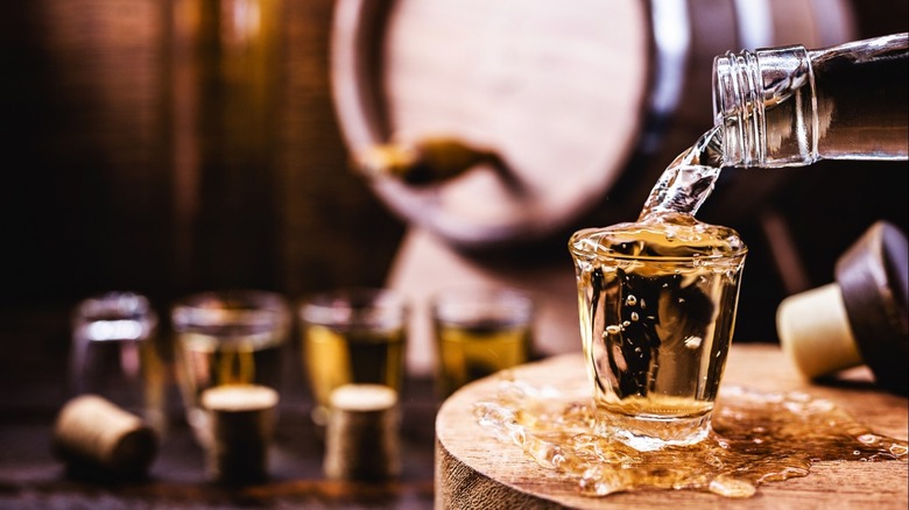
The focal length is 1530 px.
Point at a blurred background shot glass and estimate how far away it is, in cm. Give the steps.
Pixel: (227, 348)
Endpoints: (190, 425), (258, 290)
Span in the image = √((258 - 190)² + (425 - 290)²) = 151 px
Actual span ≈ 6.1 cm
Depth = focal length · actual span / span in the image = 1530 · 6.1 / 151 = 61.8 cm
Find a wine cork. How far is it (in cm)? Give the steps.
Pixel: (104, 437)
Endpoints: (57, 419), (154, 457)
Span in the image = √((154 - 57)² + (457 - 419)²) = 104 px
Actual span ≈ 3.8 cm
Depth = focal length · actual span / span in the image = 1530 · 3.8 / 104 = 55.9 cm
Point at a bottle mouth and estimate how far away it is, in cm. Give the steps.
Pixel: (765, 106)
Endpoints: (759, 50), (772, 165)
Span in the image = √((772 - 759)² + (165 - 50)²) = 116 px
Actual span ≈ 3.0 cm
Depth = focal length · actual span / span in the image = 1530 · 3.0 / 116 = 39.6 cm
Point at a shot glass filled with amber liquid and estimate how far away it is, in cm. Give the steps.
Pixel: (657, 323)
Endpoints: (653, 448), (664, 213)
Span in the image = √((664 - 653)² + (448 - 213)²) = 235 px
Actual span ≈ 6.1 cm
Depth = focal length · actual span / span in the image = 1530 · 6.1 / 235 = 39.7 cm
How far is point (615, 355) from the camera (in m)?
0.395
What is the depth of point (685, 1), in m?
0.560
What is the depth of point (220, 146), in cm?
75.1
